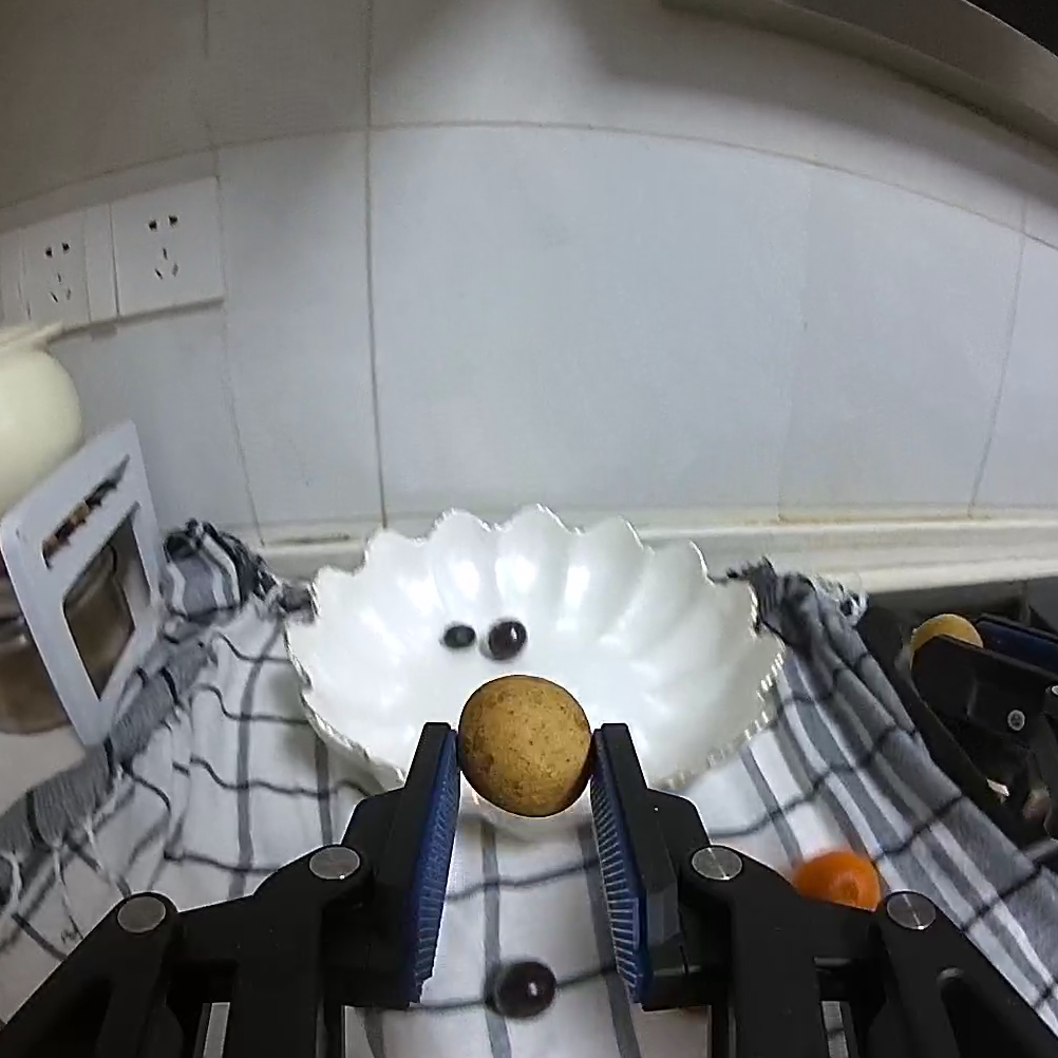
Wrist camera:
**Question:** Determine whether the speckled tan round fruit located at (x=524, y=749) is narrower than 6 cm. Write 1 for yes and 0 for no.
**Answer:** 1

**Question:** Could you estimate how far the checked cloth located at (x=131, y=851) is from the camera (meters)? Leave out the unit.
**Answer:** 0.280

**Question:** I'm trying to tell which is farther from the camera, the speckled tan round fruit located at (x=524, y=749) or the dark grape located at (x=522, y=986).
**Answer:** dark grape

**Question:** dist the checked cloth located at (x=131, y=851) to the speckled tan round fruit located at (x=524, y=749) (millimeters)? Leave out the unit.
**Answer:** 295

